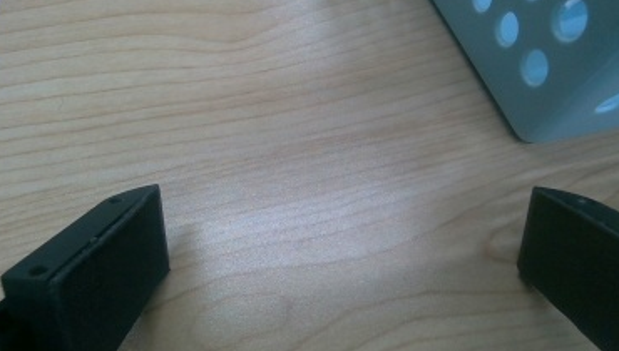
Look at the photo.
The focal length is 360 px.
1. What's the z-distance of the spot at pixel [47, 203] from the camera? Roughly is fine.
roughly 11 centimeters
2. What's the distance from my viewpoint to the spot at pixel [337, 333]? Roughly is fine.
roughly 9 centimeters
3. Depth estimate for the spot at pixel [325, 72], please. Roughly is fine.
roughly 13 centimeters
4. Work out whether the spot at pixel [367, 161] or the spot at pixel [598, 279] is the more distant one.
the spot at pixel [367, 161]
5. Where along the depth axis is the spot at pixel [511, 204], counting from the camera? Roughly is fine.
roughly 11 centimeters
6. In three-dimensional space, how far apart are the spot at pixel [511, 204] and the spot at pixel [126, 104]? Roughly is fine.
roughly 13 centimeters
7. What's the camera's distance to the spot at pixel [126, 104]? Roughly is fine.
roughly 13 centimeters
